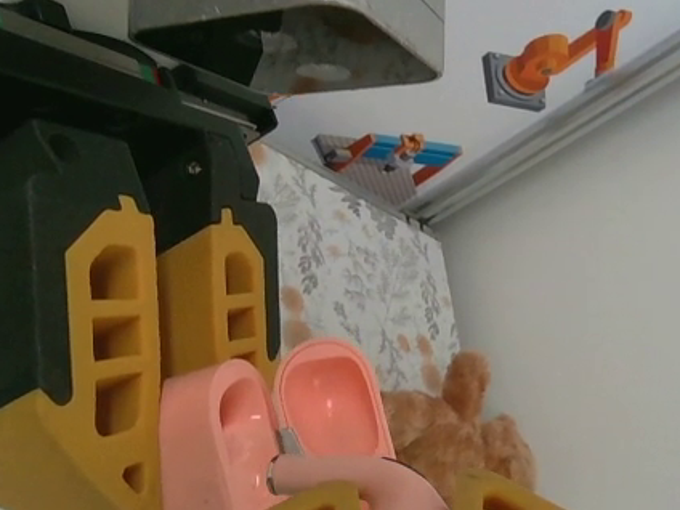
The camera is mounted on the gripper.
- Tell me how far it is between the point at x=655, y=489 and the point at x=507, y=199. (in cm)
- 44.0 cm
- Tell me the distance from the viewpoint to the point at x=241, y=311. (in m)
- 0.156 m
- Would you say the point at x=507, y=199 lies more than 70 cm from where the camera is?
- Yes
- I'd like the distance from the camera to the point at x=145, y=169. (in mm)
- 155 mm
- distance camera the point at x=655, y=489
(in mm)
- 608 mm
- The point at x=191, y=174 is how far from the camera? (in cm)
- 15.1 cm
